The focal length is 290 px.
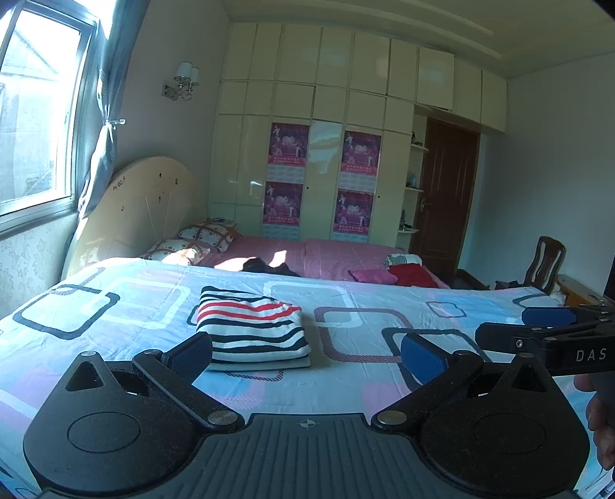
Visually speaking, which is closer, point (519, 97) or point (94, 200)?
point (94, 200)

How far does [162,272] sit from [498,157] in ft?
12.910

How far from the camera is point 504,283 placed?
248.4 cm

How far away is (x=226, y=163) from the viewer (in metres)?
2.989

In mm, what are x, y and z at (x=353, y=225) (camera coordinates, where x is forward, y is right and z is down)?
(3208, 514, -274)

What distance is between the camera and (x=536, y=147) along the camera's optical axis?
7.732 ft

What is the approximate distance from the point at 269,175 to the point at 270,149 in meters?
0.287

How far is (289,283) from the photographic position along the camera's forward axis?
944mm

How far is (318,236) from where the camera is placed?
10.608ft

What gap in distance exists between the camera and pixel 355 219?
3190 millimetres

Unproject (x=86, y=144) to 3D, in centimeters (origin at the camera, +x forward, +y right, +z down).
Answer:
(105.5, -109.2, -54.4)

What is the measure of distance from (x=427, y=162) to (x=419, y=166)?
0.160 metres

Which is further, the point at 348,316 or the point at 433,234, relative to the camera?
the point at 433,234

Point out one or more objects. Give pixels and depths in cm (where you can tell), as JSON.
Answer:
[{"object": "headboard", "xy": [142, 207], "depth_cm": 160.0}, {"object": "pink cloth", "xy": [371, 275]}, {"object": "red cloth", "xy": [412, 275], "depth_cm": 182.5}, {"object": "dark garment", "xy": [265, 267]}, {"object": "striped garment", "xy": [252, 327], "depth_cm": 57.9}, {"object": "patterned quilt", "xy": [462, 307], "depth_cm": 87.8}]

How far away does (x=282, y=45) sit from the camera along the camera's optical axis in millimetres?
2622

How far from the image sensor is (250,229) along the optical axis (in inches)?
126.12

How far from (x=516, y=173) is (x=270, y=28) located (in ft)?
10.890

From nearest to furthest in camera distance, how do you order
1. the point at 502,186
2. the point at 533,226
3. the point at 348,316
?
the point at 348,316 → the point at 533,226 → the point at 502,186
